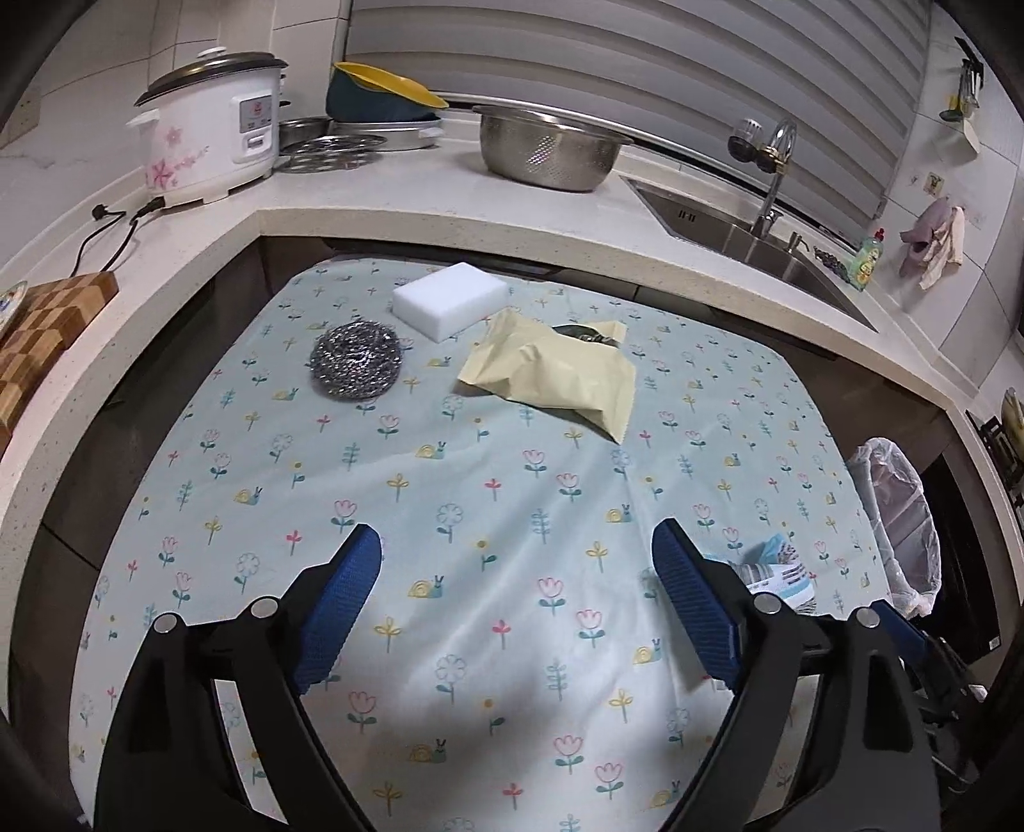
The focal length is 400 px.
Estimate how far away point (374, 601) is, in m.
0.193
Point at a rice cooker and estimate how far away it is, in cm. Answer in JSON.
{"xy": [229, 143], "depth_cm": 33.1}
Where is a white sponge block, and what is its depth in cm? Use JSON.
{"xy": [446, 301], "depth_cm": 34.8}
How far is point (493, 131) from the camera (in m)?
0.494
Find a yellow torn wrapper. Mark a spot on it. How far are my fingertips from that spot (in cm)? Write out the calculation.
Where the fingertips would meet: at (512, 518), depth ≈ 13.1 cm
Yellow torn wrapper: at (524, 362), depth ≈ 30.4 cm
Ahead = object depth - fingertip depth = 30.4 - 13.1 = 17.3 cm
Right of the fingertips ≈ 0.9 cm
Down from the fingertips ≈ -7.6 cm
Distance = √(ahead² + right² + down²) = √(17.3² + 0.9² + (-7.6)²) = 18.9 cm
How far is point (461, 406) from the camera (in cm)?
30.3
